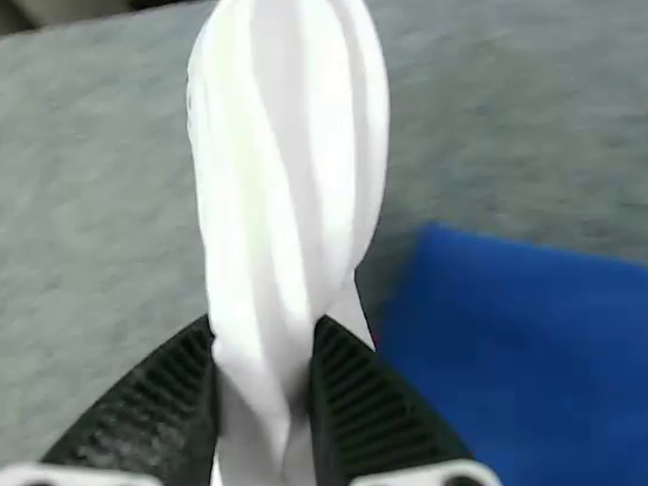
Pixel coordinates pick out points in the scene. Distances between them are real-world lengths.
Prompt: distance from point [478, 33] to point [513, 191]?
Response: Roughly 9.5 centimeters

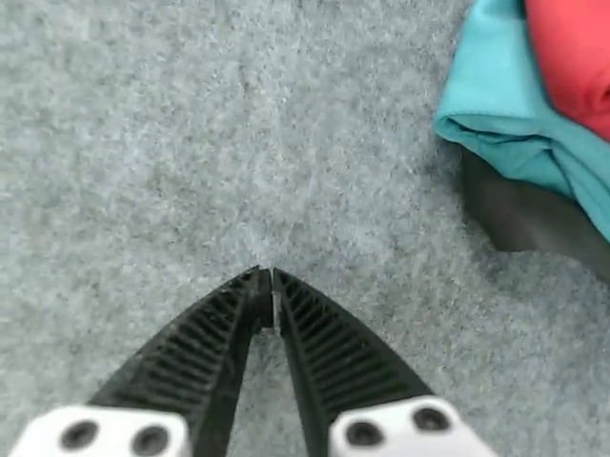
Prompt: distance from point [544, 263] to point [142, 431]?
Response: Roughly 14.8 centimeters

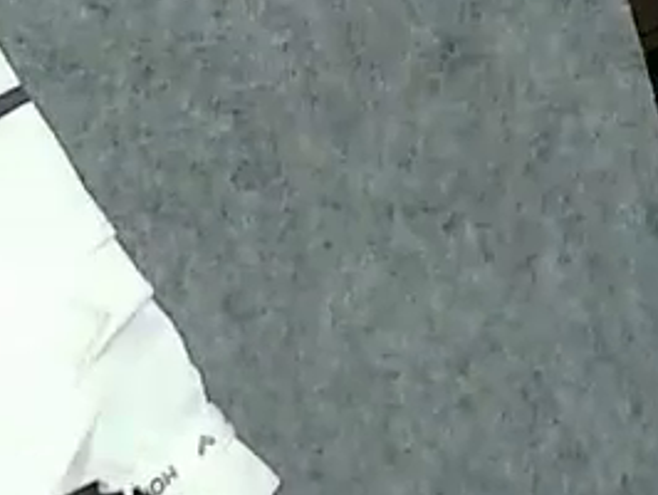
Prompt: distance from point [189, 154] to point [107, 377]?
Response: Roughly 6.3 centimeters

